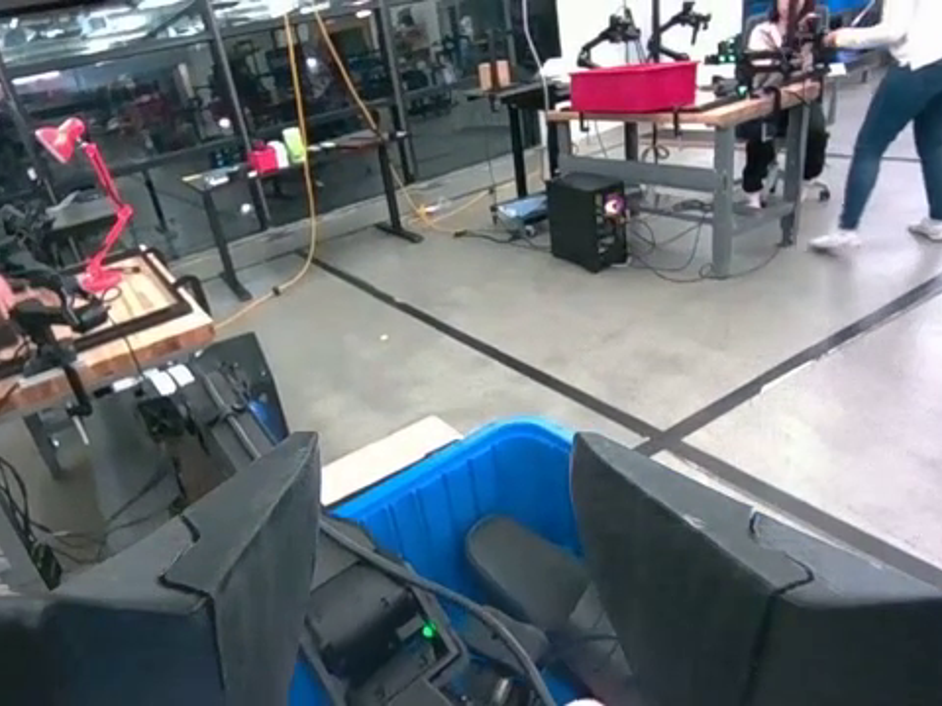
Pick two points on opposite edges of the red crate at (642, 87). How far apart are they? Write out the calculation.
Real size: about 63.9 cm
Edge pixels: (572, 88), (695, 88)
Size in the image = 695 - 572 = 123 px
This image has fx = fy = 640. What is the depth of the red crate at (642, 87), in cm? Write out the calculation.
Distance from the camera = focal length * real size / size in the image = 640 * 63.9 / 123 = 332.5 cm
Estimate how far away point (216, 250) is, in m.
4.921
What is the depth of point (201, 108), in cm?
488.4
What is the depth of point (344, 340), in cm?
356.3
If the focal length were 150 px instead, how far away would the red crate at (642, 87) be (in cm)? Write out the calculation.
Distance from the camera = focal length * real size / size in the image = 150 * 63.9 / 123 = 77.9 cm
